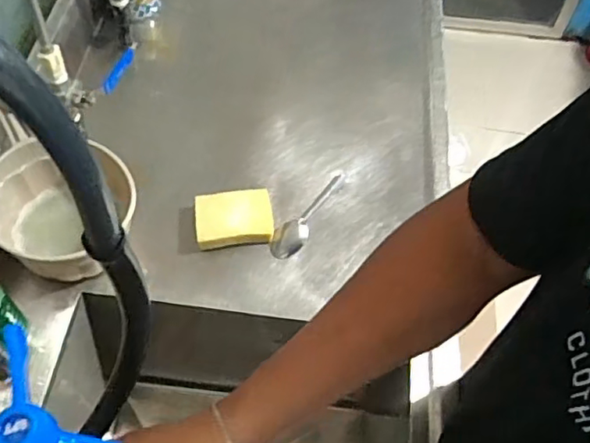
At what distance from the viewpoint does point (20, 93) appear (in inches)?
10.46

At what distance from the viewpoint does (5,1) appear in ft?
2.831

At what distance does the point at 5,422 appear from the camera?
28.6 cm

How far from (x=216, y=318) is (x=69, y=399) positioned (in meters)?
0.346

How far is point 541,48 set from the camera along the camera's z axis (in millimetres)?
2194

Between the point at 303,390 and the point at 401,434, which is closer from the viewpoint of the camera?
the point at 303,390

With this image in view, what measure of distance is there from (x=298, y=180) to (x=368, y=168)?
10.9 cm

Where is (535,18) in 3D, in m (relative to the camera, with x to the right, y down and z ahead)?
(0.882, -0.745, 2.188)

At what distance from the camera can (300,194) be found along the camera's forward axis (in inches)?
33.90

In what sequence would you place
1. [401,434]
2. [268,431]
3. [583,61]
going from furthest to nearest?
[583,61]
[401,434]
[268,431]

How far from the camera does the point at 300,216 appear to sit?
0.839 m

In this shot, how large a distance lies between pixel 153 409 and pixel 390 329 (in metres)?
0.720

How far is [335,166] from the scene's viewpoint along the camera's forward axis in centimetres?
90.1

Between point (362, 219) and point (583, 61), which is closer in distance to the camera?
point (362, 219)

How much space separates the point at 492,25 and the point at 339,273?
5.677 feet

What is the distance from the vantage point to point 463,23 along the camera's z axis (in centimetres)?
221.4

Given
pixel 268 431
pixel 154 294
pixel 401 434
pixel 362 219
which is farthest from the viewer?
pixel 401 434

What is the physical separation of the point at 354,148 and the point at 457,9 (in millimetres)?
1558

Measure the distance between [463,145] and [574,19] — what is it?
0.573 meters

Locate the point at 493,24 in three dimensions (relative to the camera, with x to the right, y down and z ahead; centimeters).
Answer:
(72.8, -72.2, 218.8)

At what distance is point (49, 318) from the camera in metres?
0.746

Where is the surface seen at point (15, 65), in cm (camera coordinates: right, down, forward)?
(-12.2, -6.8, 26.1)

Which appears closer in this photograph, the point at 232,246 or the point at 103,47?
the point at 232,246
